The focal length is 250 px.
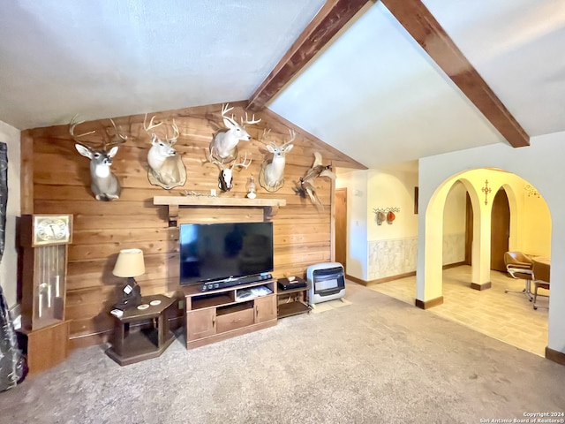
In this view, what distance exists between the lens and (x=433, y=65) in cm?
211

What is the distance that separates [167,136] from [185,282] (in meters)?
1.78

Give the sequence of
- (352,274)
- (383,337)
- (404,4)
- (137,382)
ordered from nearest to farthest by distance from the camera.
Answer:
(404,4), (137,382), (383,337), (352,274)

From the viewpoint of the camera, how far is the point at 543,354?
249cm

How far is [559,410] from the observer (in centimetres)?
180

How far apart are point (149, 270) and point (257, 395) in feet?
6.10

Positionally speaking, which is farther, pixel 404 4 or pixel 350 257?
pixel 350 257

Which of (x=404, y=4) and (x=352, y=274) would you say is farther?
(x=352, y=274)

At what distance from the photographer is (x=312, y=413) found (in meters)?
1.75

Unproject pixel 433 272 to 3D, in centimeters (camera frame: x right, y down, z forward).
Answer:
(232, 93, 376)

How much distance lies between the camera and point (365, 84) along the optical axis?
8.50ft

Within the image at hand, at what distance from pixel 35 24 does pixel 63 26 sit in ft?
0.35

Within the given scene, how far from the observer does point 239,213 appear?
3.41m

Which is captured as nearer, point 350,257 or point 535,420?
point 535,420

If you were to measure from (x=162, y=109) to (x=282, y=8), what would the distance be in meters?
1.93

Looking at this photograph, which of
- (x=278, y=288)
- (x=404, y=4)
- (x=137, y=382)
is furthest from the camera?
(x=278, y=288)

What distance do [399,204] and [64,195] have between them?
214 inches

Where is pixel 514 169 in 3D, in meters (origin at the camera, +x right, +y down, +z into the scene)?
(2.57, -0.47, 2.72)

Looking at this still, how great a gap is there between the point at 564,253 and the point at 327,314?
2570 millimetres

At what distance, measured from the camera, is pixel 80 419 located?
1716 mm

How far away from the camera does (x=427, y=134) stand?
10.2 feet

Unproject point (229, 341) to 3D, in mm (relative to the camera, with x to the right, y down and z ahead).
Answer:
(-596, 1443, 2738)

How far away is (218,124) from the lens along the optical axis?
10.8ft
